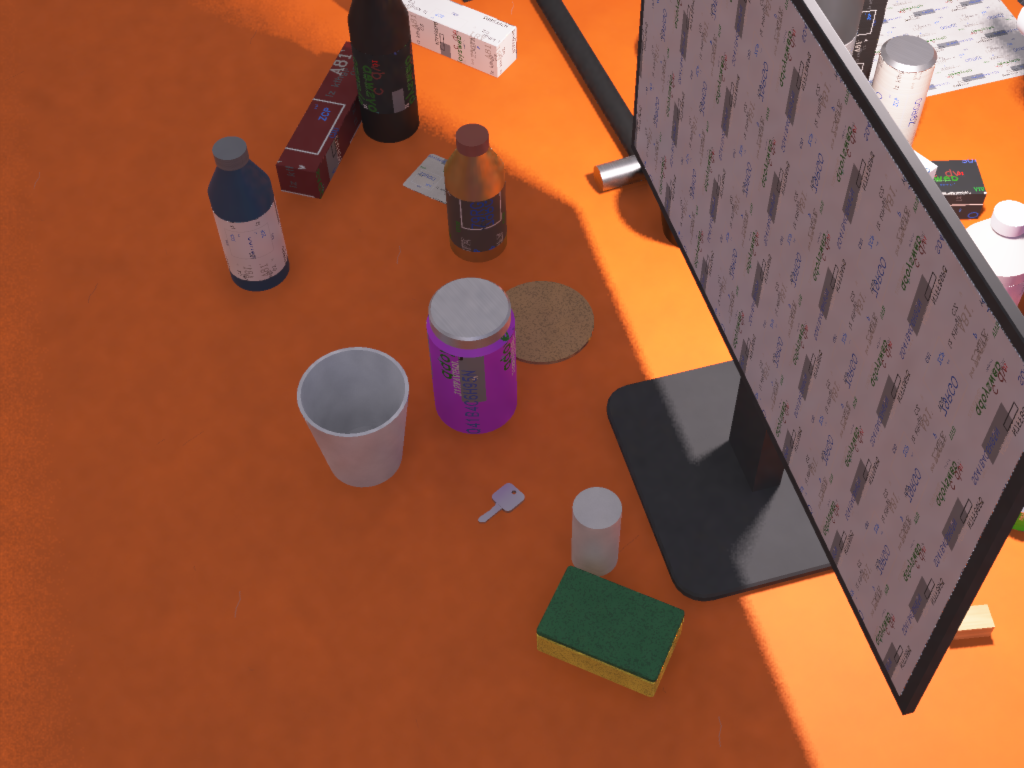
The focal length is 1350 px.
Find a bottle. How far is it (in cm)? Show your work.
Pixel: (247, 218)
Endpoints: (216, 220), (276, 206)
Size in pixels = √((276 − 216)² + (220 − 206)²) = 62 px
True size ≈ 5.5 cm
Distance = focal length × true size / size in pixels = 1350 × 5.5 / 62 = 119.8 cm
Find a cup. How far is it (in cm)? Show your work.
Pixel: (353, 407)
Endpoints: (353, 347), (353, 485)
Size in pixels = 485 − 347 = 138 px
True size ≈ 11.7 cm
Distance = focal length × true size / size in pixels = 1350 × 11.7 / 138 = 114.5 cm
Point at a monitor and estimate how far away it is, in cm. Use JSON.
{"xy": [819, 339], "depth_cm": 88.0}
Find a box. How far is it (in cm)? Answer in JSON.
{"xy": [463, 34], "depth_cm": 144.8}
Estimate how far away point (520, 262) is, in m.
1.305
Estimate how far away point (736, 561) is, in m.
1.091
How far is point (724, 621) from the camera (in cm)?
107.0
